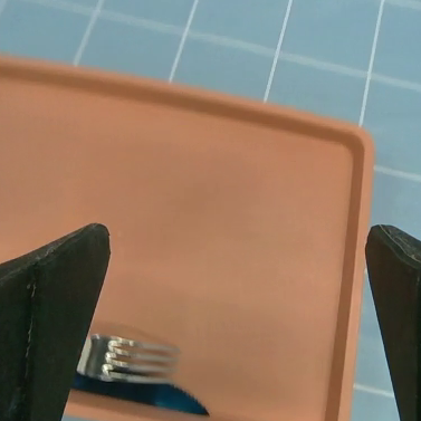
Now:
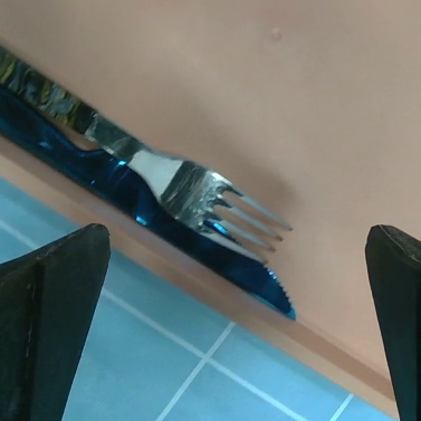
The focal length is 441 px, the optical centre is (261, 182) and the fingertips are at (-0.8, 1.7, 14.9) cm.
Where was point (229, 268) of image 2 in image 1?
[154, 399]
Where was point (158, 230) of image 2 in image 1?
[91, 391]
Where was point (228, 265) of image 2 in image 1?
[152, 397]
